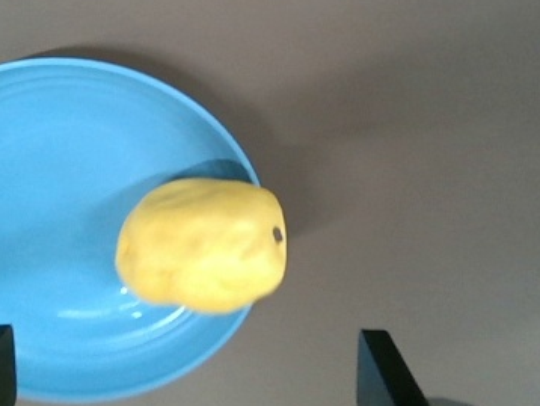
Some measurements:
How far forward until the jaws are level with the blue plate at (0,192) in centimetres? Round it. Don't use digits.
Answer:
fourteen centimetres
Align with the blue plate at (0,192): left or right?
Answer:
left
